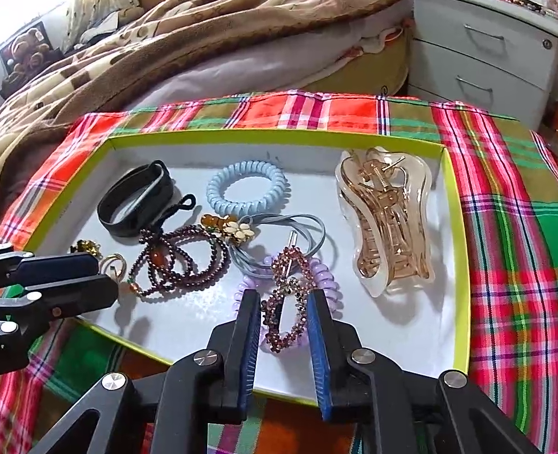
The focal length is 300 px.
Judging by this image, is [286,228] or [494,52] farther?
[494,52]

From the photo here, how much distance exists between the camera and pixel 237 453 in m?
0.108

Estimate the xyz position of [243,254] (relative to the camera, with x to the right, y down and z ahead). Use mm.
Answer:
(-20, 15, 168)

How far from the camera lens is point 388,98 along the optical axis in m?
0.250

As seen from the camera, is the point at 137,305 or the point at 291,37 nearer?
the point at 137,305

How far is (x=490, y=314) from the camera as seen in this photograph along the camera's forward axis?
0.413ft

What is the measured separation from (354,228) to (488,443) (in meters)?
0.130

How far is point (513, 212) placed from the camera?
0.157m

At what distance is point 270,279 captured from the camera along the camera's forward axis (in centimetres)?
15.4

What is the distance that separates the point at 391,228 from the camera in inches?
4.93

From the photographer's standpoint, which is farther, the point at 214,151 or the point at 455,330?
the point at 214,151

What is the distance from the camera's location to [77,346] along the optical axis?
15.0cm

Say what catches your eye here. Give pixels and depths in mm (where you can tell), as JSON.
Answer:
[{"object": "purple spiral tie", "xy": [327, 282]}, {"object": "rhinestone hair clip", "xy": [283, 316], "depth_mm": 138}, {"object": "brown blanket", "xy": [185, 22]}, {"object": "white nightstand", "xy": [484, 47], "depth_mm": 477}]

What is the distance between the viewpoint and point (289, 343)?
12.8 cm

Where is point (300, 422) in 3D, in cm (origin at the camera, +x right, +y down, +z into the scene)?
(0.9, 8.7, 11.5)

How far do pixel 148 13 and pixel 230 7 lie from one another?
0.494 meters

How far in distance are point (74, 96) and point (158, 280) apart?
0.495 metres

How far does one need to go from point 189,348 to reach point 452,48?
2.600 ft
